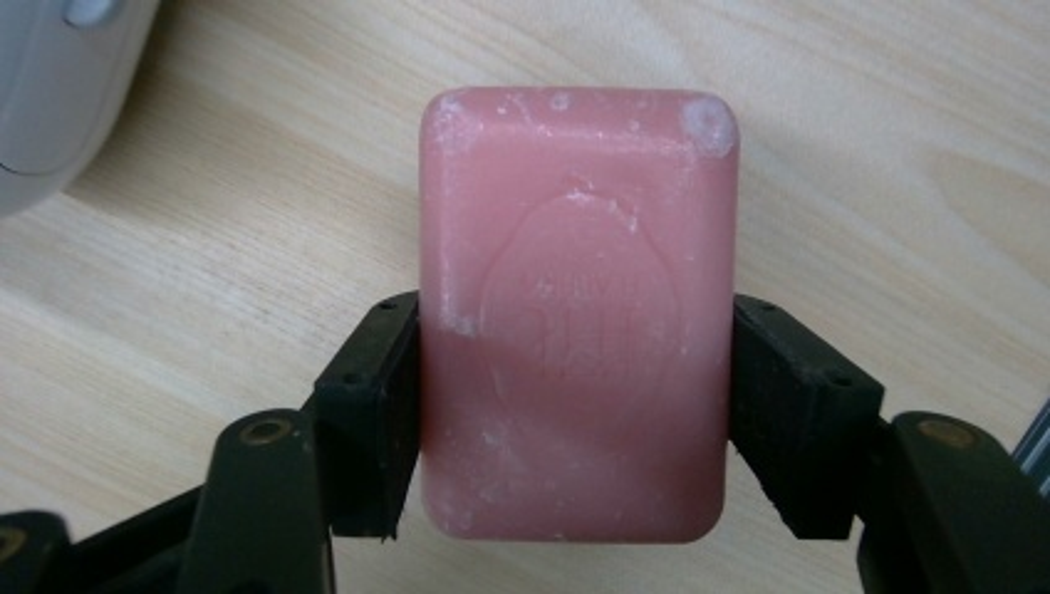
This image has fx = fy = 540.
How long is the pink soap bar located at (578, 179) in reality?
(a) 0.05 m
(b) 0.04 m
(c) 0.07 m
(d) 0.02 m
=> c
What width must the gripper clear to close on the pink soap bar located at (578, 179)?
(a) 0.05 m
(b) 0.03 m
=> a
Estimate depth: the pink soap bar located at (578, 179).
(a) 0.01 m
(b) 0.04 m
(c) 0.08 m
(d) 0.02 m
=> c
